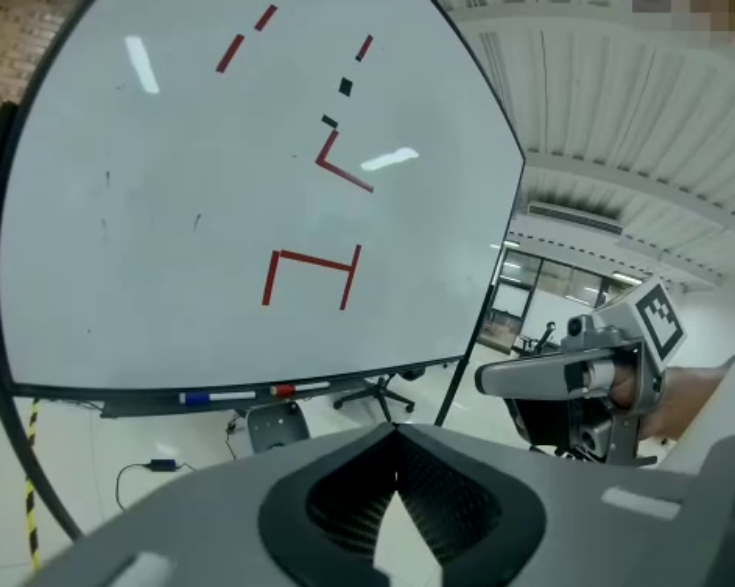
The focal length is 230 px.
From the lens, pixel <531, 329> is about 4.0 metres away.
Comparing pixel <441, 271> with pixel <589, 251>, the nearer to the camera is pixel <441, 271>.
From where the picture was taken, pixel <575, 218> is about 2.6 metres away.
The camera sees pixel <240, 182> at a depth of 0.3 metres.
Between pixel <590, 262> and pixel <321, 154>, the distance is 5.5 metres.
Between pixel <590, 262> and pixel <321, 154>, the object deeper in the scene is pixel <590, 262>.
